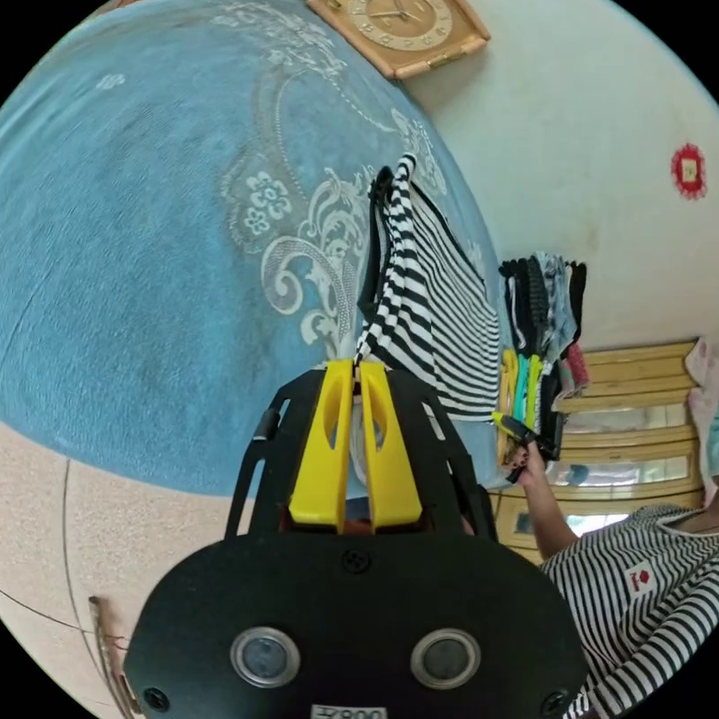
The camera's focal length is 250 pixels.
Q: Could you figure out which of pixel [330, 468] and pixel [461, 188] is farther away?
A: Pixel [461, 188].
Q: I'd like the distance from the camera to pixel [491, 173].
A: Approximately 73.9 cm.
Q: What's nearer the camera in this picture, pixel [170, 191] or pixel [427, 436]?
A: Going with pixel [427, 436].
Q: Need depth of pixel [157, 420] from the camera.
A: It's about 9.9 cm away.
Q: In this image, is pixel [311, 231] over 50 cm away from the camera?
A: no
